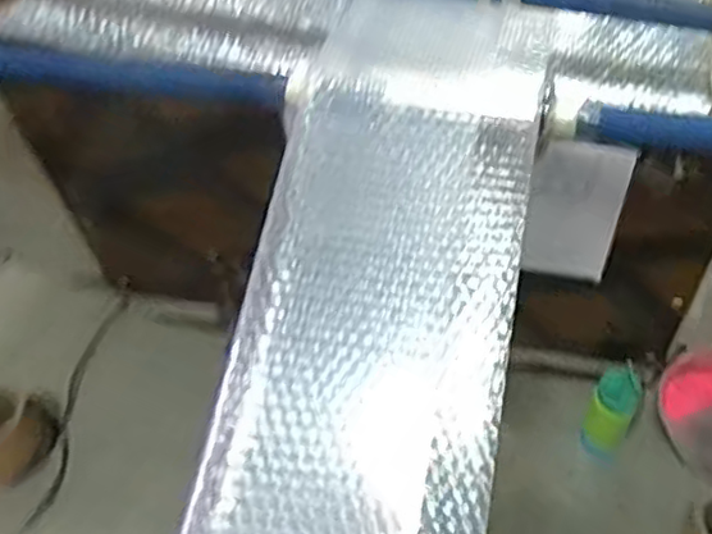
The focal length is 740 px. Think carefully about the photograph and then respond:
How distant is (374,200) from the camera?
0.68 meters

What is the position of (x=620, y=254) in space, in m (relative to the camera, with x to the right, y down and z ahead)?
(0.378, -0.015, 1.030)

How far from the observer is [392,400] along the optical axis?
64.5 centimetres

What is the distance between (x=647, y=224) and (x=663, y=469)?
0.50m

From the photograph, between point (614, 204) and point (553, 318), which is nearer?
point (614, 204)

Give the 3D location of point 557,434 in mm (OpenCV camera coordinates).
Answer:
(350, 282, 1301)

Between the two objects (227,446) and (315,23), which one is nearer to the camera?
(227,446)

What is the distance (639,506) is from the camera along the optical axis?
4.111 feet

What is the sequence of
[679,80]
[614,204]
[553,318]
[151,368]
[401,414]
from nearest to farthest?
1. [401,414]
2. [679,80]
3. [614,204]
4. [553,318]
5. [151,368]

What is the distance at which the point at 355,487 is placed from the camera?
0.64 meters

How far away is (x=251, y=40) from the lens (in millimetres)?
905

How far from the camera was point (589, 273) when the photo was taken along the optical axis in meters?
1.02

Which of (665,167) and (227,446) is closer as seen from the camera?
(227,446)

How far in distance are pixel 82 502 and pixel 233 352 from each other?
929mm

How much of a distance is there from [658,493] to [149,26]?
1.04 m

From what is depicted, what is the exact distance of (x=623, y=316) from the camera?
45.93 inches

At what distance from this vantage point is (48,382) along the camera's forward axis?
1.80 metres

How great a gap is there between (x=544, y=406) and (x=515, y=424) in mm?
58

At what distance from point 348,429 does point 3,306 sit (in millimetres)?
1217

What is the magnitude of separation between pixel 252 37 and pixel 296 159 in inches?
11.12

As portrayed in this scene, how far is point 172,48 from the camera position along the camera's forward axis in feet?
2.98

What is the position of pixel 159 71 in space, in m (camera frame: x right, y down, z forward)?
(-0.223, -0.235, 0.925)

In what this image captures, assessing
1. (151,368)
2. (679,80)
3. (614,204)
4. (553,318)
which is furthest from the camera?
(151,368)
